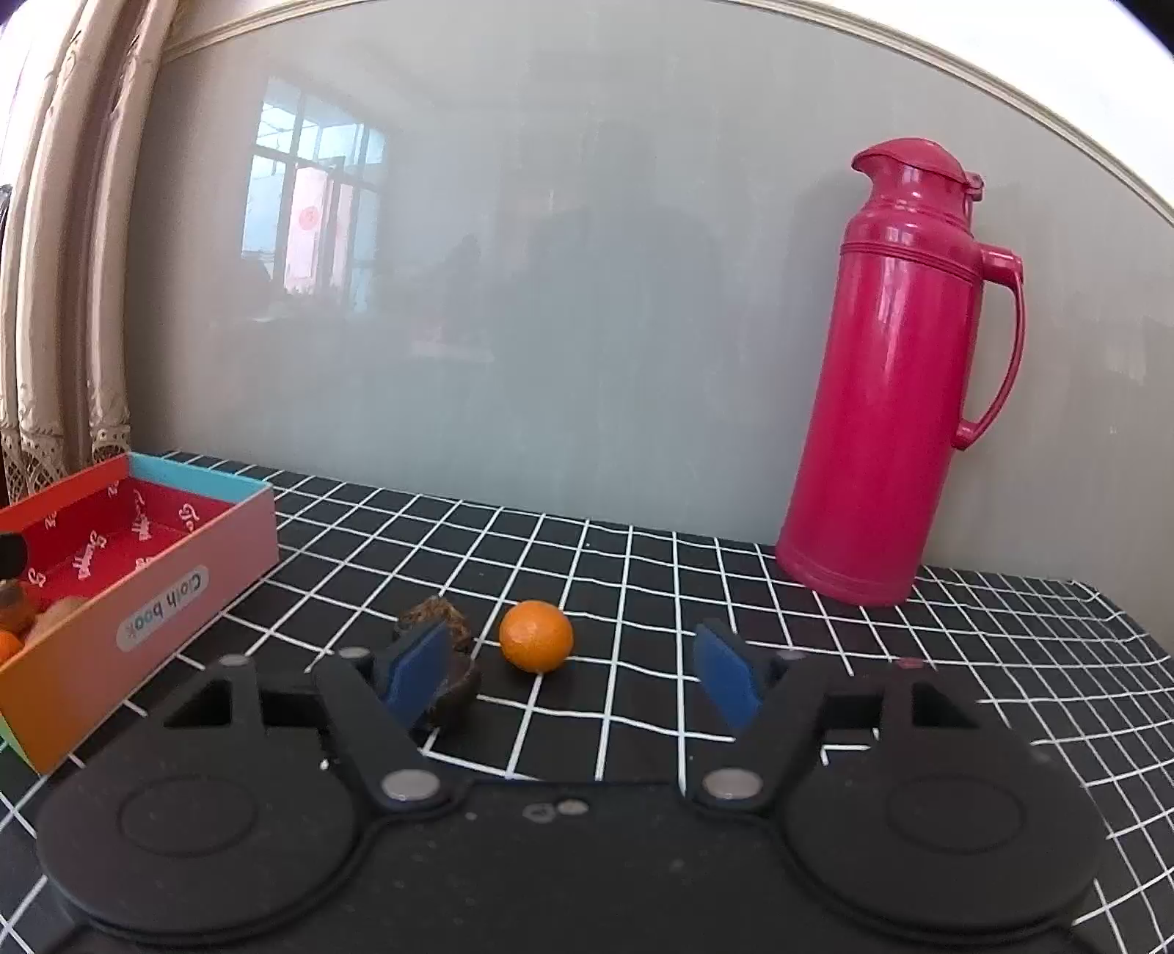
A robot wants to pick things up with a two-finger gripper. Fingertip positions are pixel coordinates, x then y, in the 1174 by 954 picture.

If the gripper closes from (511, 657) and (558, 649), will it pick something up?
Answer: No

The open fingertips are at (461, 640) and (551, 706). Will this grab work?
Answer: No

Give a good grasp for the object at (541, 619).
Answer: [[484, 659], [583, 647]]

